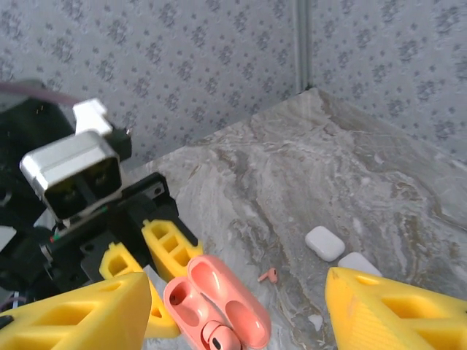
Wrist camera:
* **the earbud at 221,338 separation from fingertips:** 69 millimeters
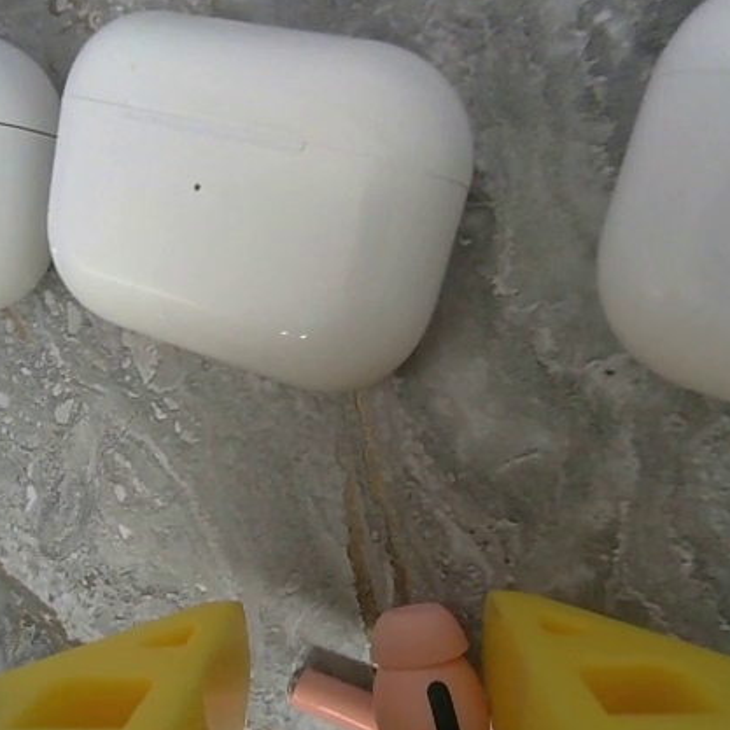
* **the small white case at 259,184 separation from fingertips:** 60 millimeters
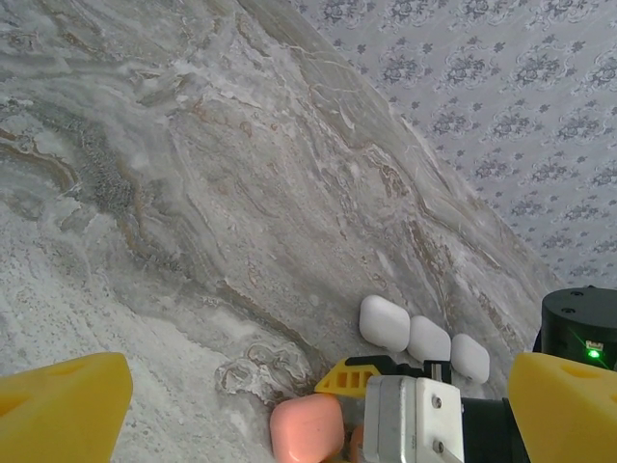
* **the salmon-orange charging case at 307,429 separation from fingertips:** 194 millimeters
